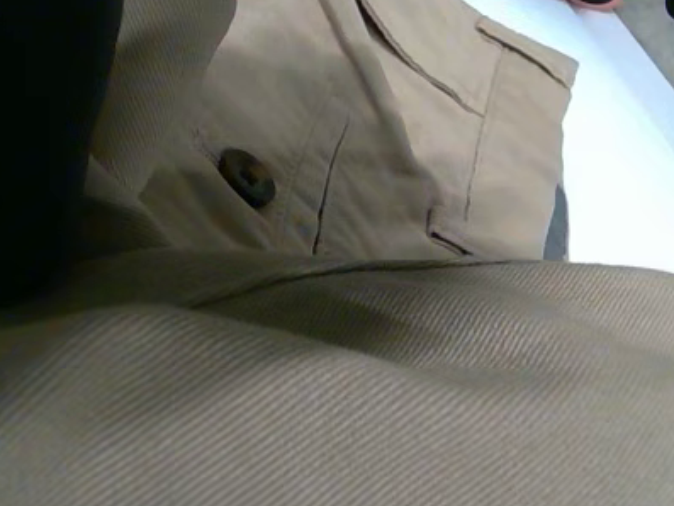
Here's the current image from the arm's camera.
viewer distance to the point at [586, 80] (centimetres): 49.3
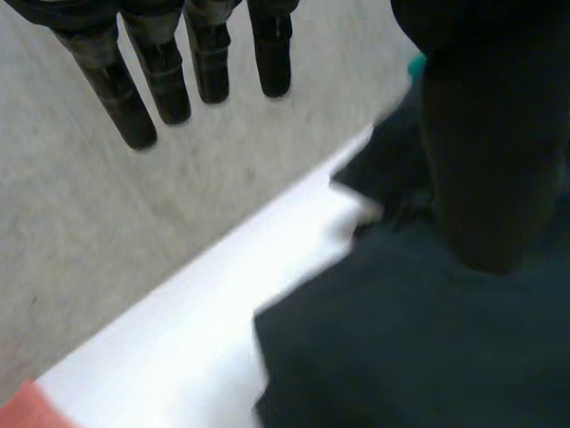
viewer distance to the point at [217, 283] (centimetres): 53.1
